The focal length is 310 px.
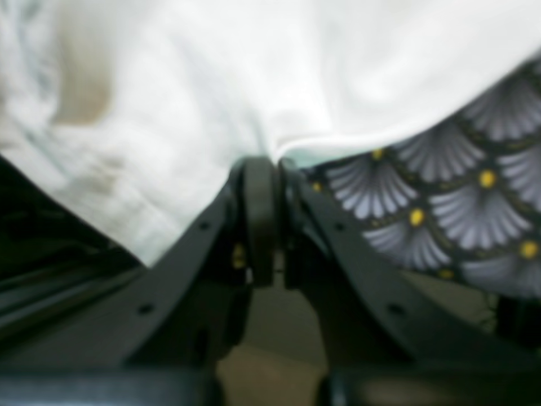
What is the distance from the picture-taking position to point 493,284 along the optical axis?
0.354 ft

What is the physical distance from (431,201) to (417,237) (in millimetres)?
14

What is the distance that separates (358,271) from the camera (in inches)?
2.63

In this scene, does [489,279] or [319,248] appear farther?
[489,279]

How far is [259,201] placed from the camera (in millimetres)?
92

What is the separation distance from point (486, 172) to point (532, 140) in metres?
0.018

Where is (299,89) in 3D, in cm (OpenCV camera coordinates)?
(1.1, -4.2, 11.4)

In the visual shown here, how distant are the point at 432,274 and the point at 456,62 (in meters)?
0.073

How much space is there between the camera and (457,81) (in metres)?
0.100

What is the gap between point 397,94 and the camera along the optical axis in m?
0.103

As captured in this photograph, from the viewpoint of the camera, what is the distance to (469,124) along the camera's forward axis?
10.7 cm

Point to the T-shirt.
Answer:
(194, 74)

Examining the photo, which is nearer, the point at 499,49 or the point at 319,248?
the point at 319,248

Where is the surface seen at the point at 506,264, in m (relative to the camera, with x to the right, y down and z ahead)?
(0.083, 0.022, 0.106)

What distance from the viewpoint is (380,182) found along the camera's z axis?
0.113m

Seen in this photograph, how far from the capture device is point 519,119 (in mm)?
105

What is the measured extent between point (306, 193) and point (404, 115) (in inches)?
1.73
